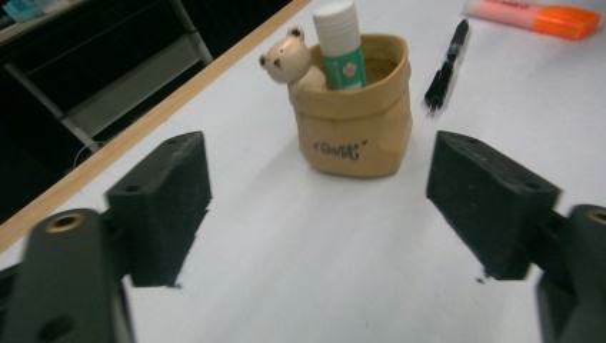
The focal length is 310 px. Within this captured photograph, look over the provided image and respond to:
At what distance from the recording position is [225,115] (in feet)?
1.136

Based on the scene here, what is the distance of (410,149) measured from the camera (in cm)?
23.2

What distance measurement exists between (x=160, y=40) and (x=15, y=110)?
0.694m

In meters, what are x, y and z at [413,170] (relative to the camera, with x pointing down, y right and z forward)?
(-0.001, 0.077, 0.217)

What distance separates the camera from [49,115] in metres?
1.304

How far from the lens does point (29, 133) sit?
127.5 cm

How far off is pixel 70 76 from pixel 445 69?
1585 millimetres

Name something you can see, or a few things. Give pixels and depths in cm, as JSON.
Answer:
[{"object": "pouch", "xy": [353, 136], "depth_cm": 19.2}]

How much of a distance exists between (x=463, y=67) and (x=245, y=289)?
260 millimetres

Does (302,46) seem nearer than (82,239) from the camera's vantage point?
No

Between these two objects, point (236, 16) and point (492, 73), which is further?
point (236, 16)

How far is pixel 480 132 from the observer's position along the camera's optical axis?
22.3cm

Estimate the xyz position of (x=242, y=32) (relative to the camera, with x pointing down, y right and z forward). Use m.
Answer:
(-1.005, -0.440, 2.219)

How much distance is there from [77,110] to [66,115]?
0.156 feet

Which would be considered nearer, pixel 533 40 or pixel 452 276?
pixel 452 276

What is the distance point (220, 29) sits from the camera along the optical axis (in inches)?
82.16

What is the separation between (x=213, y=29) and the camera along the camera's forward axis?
204.7 cm

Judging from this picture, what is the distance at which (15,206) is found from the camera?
1331mm
